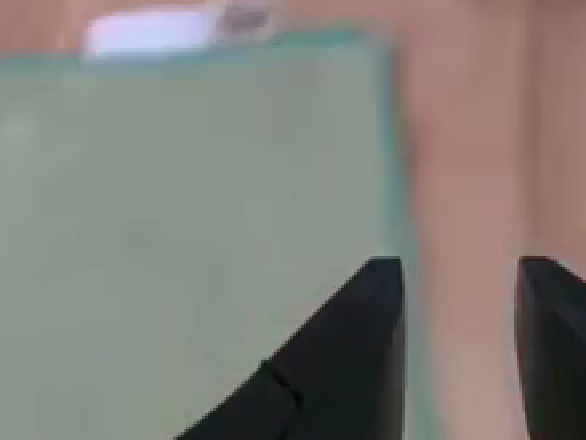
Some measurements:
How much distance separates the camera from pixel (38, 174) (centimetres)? 31.9 cm
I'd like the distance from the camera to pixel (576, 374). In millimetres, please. 80 mm
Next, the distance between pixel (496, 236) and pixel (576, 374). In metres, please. 0.202 m
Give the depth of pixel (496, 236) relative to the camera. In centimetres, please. 27.8 cm
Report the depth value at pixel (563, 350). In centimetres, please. 8.3 cm
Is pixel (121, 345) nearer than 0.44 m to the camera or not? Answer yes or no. Yes
